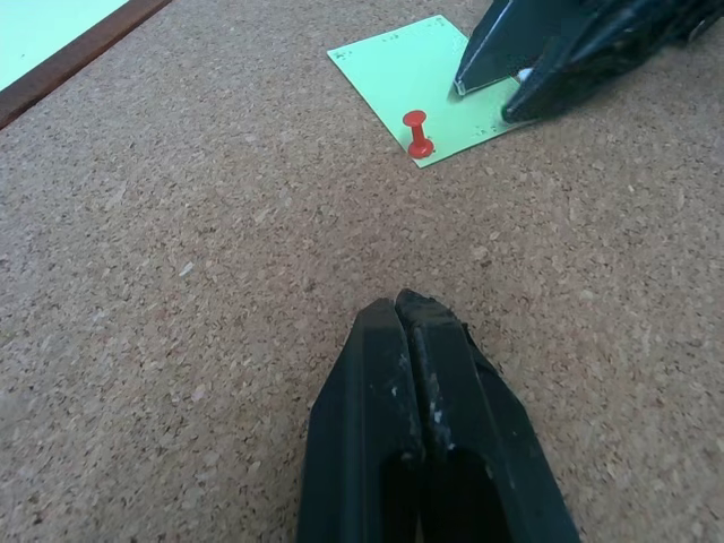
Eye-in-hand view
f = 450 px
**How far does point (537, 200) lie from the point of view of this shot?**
Close to 121 mm.

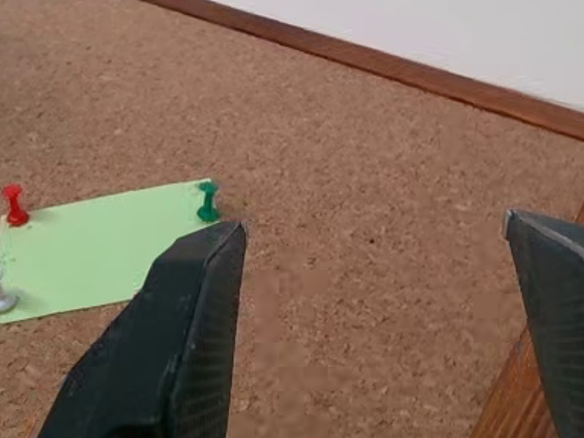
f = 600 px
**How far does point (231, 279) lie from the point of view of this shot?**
Close to 95 mm.

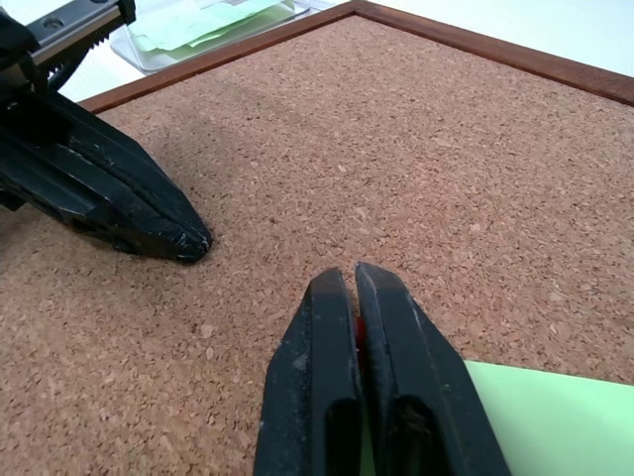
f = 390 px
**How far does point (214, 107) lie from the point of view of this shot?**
Close to 192 mm.

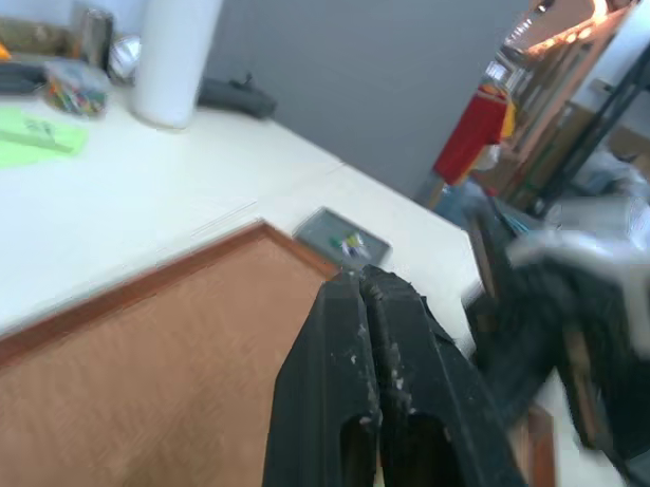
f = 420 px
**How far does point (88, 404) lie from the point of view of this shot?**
Close to 188 mm.

